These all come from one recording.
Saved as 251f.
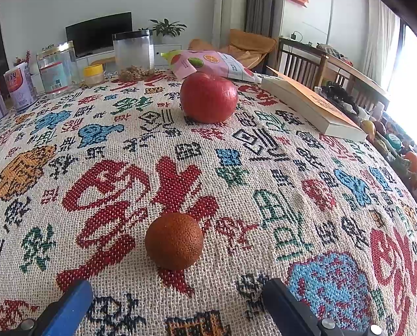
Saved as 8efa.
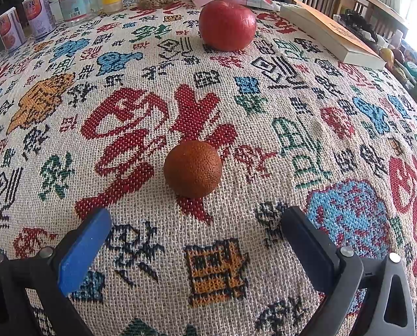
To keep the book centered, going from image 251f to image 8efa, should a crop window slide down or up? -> up
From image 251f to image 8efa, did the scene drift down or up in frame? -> up
